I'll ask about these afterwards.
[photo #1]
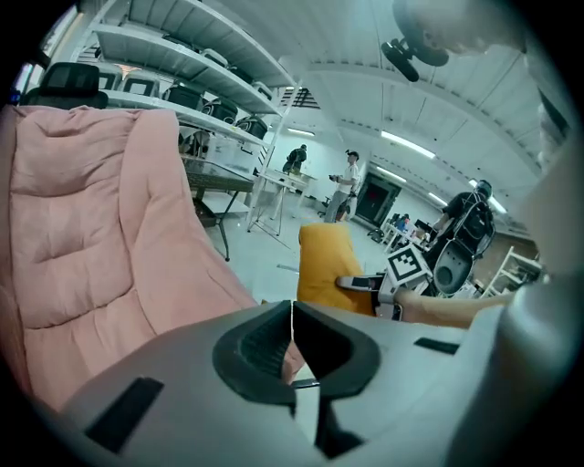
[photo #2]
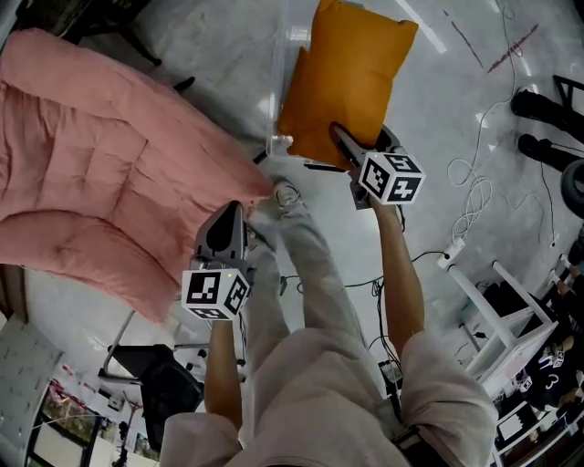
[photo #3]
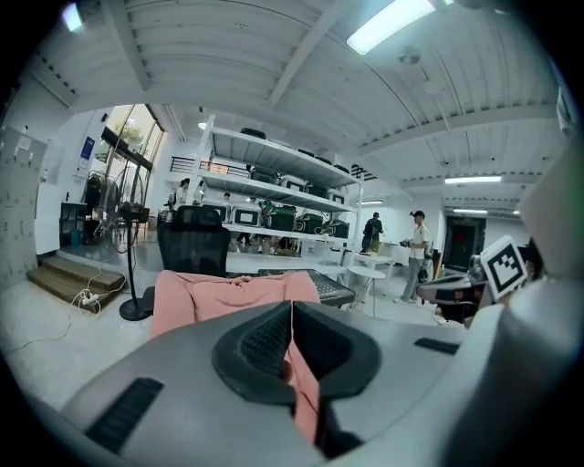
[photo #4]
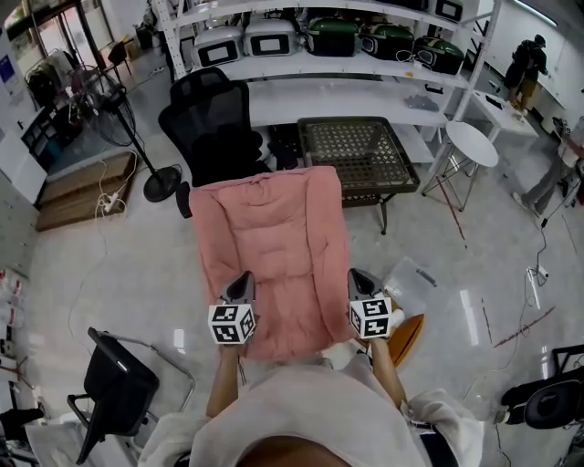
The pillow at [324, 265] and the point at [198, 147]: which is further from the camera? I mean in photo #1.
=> The point at [198, 147].
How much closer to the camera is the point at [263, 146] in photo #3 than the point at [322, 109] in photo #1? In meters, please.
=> 1.37 m.
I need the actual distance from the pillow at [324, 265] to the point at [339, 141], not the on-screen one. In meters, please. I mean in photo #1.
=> 5.35 m.
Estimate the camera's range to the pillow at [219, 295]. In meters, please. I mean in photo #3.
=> 0.45 m.
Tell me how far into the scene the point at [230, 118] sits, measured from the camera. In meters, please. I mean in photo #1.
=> 1.07 m.
